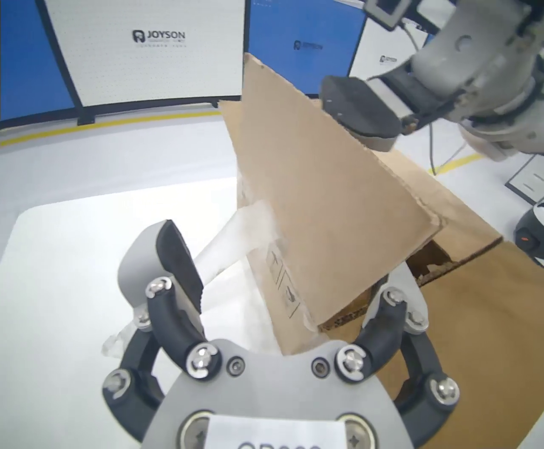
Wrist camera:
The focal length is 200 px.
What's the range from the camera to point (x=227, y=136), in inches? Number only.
71.4
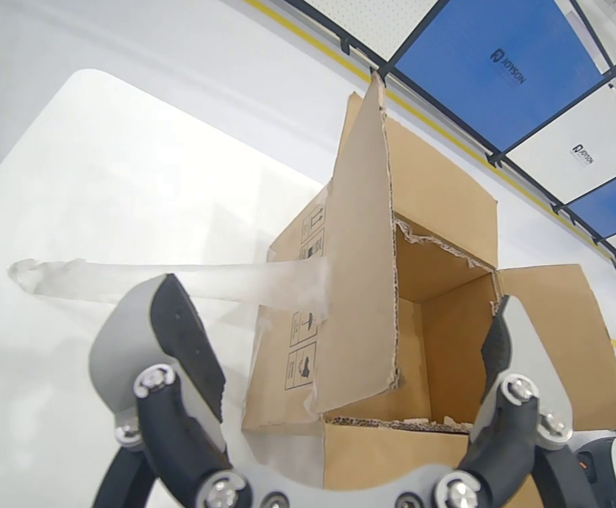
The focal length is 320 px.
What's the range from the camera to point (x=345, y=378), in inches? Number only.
6.8
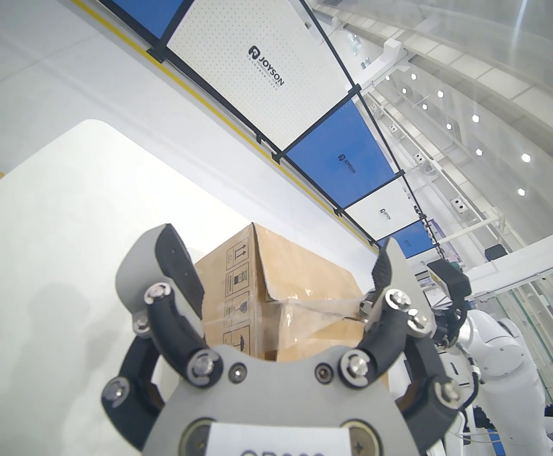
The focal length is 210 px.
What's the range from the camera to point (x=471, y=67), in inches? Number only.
202.9
